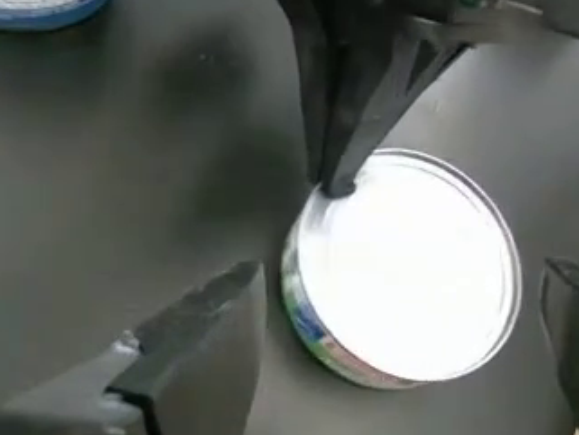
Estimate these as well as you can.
- I'm trying to figure out if the spot at pixel (514, 145) or the spot at pixel (58, 51) is closer to the camera. Which?
- The spot at pixel (58, 51)
- I'm trying to figure out if the spot at pixel (569, 300) or the spot at pixel (338, 426) is closer to the camera. Which?
- The spot at pixel (569, 300)
- I'm trying to figure out if the spot at pixel (381, 179) or the spot at pixel (422, 147) is closer to the camera. Which?
- The spot at pixel (381, 179)
- How far is the green-labelled tin at (406, 268) from where the picture was taken?
- 0.212 meters
- I'd like to know the distance between the green-labelled tin at (406, 268) and the spot at pixel (569, 300).
- 0.121 meters
- How distant is the spot at pixel (381, 179) from the spot at pixel (58, 51)?
- 0.145 meters
- From the camera's point of view, is the spot at pixel (269, 268) more than 0.4 meters away?
- No
